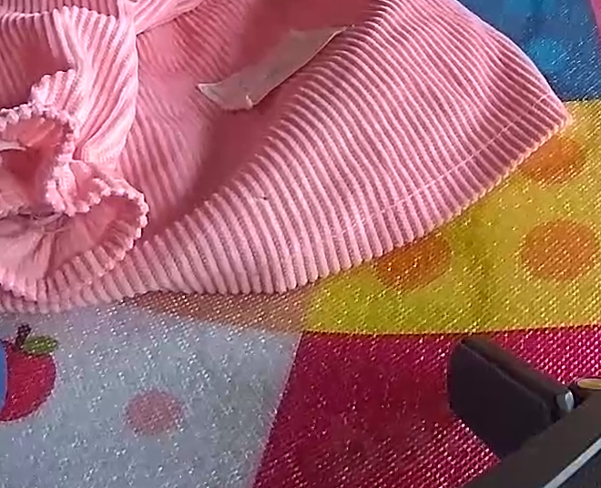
The range offset of the point at x=478, y=76 beyond the point at x=380, y=328 is 4.0 centimetres.
In camera coordinates, the point at x=578, y=70 has a depth of 24.3 centimetres.
From where the picture was taken, the point at x=528, y=101 is about 21.7 centimetres away.
The z-distance from the camera to the point at x=413, y=40 is 22.5 centimetres.
The distance from the camera to the point at x=63, y=156 is 17.1 centimetres.
The z-distance from the camera to the point at x=384, y=155 is 20.2 centimetres.
